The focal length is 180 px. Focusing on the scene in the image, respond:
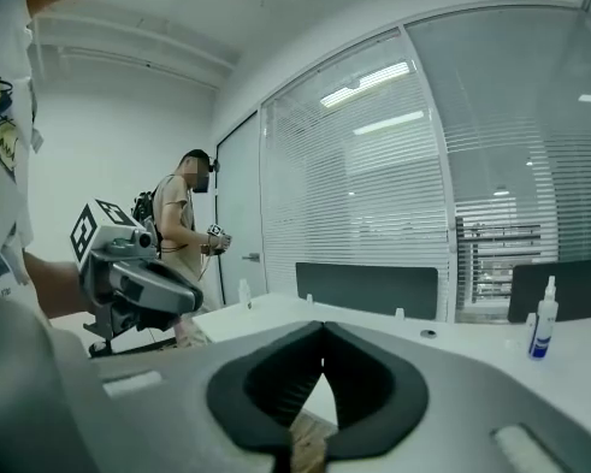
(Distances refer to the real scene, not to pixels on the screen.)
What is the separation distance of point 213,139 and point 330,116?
6.161ft

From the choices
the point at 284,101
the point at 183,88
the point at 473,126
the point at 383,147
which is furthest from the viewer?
the point at 183,88

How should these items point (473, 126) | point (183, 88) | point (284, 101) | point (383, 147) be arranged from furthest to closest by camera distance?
point (183, 88), point (284, 101), point (383, 147), point (473, 126)

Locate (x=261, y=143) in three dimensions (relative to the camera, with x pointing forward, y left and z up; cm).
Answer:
(139.4, 29.1, 75.2)

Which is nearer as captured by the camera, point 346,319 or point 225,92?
point 346,319

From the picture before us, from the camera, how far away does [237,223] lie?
68.57 inches

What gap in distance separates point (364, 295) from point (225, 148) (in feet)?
6.828

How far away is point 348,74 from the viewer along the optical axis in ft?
2.778

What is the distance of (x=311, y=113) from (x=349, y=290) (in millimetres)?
1118

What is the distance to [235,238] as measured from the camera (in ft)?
5.878

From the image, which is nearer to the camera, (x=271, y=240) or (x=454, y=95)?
(x=454, y=95)

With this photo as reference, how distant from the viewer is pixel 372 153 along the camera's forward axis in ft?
2.595

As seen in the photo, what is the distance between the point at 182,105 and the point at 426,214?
3.030m

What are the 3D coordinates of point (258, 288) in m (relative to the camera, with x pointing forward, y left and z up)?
(1.534, 0.324, -0.440)

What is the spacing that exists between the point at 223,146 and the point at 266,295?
1.794m

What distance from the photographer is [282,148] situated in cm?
124.4

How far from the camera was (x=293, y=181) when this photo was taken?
1.178 meters

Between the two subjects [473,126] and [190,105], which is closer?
[473,126]

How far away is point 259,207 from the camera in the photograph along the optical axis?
142.2 centimetres

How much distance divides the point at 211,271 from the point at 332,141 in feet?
6.110

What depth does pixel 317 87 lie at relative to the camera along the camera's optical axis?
1.014 metres

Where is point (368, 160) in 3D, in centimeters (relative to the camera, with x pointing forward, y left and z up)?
(80.7, -35.7, 37.9)

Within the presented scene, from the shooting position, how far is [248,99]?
163.0cm
